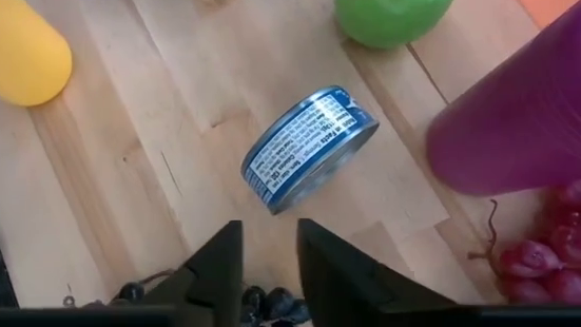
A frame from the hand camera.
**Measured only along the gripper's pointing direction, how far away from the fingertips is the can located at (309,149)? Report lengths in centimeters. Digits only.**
7.6

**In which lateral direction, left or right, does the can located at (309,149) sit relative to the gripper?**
right

